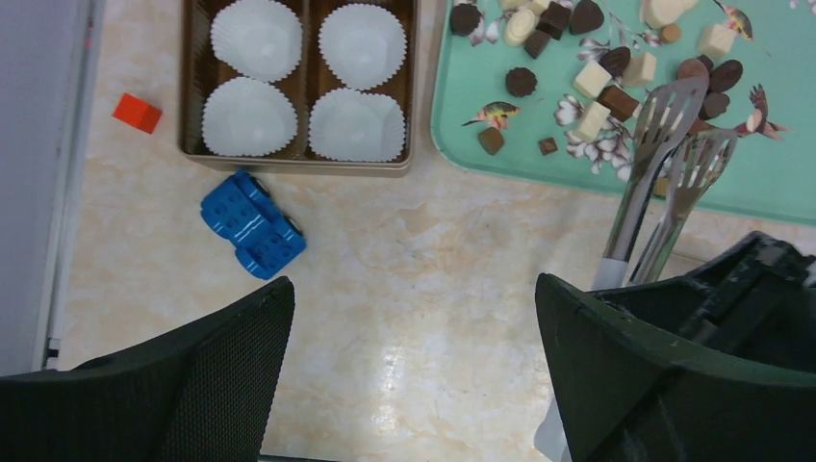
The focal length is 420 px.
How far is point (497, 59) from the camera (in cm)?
41.1
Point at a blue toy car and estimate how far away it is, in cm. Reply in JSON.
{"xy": [242, 216], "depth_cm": 36.2}
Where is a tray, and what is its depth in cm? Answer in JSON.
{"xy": [763, 188], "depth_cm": 42.3}
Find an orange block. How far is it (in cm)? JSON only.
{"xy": [134, 111], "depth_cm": 37.3}
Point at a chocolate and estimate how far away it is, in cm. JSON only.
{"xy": [613, 62], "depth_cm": 40.0}
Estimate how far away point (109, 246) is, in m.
0.39
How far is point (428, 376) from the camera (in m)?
0.41
